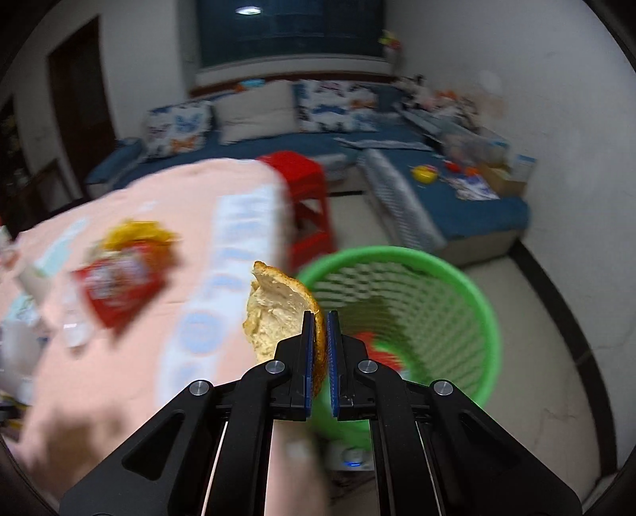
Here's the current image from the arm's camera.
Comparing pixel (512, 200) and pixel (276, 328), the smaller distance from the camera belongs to pixel (276, 328).
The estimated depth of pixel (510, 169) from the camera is 105.0cm.
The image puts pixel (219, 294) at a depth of 25.4cm.
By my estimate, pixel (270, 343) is 13.2cm from the camera.
